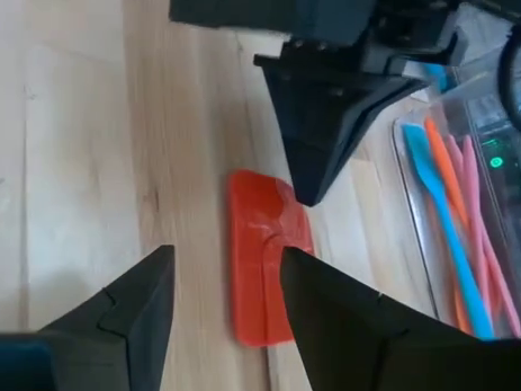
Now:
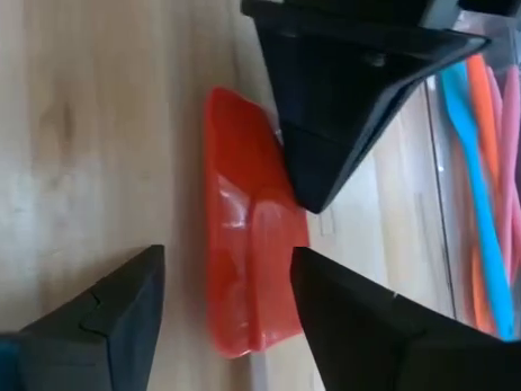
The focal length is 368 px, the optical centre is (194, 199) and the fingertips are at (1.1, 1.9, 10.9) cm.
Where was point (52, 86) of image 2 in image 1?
[147, 178]
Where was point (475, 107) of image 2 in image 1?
[439, 168]
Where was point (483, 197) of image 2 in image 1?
[455, 239]
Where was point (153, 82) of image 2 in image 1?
[203, 168]
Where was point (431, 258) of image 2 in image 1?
[416, 292]
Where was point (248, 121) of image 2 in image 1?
[265, 187]
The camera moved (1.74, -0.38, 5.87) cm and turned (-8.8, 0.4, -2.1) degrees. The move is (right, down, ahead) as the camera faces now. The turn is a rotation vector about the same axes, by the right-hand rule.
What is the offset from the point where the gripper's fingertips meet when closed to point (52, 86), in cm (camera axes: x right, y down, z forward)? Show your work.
Match in image 1: (147, 178)
Lens distortion: small
Corrected for the turn = (147, 178) rotated by (8.8, -0.4, 2.1) degrees = (145, 118)
Shift in x = 145 - 52 = 93 px
Pixels from centre = 145 - 194 = -49 px
Depth = (focal length * move right - pixels from centre * move ahead) / shift = (368 * 1.74 - (-49) * 5.87) / 93 = (640.32 - (-287.63)) / 93 = 927.95 / 93 = 10.0 cm
Right of the camera = (x - centre x) * depth / focal length = (52 - 194) * 10.0 / 368 = -3.9 cm
Down from the camera = (y - centre y) * depth / focal length = (86 - 199) * 10.0 / 368 = -3.1 cm
From the fingertips = (right, down, depth) - fingertips = (-3.9, -3.1, 10.0) - (1.1, 1.9, 10.9) = (-5.0, -5.0, -0.9) cm
Between the fingers? no
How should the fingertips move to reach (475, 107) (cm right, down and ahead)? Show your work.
Match in image 1: (439, 168)
Lens distortion: small
Corrected for the turn = (439, 168) rotated by (8.8, -0.4, 2.1) degrees = (443, 119)
Shift in x = 443 - 475 = -32 px
Pixels from centre = 443 - 194 = 249 px
Depth = (focal length * move right - pixels from centre * move ahead) / shift = (368 * 1.74 - 249 * 5.87) / (-32) = (640.32 - 1461.63) / (-32) = -821.31 / (-32) = 25.7 cm
Right of the camera ≈ 19.9 cm
Down from the camera ≈ -6.4 cm
From the fingertips = (right, down, depth) - fingertips = (19.9, -6.4, 25.7) - (1.1, 1.9, 10.9) = (18.8, -8.3, 14.8) cm
Between the fingers? no
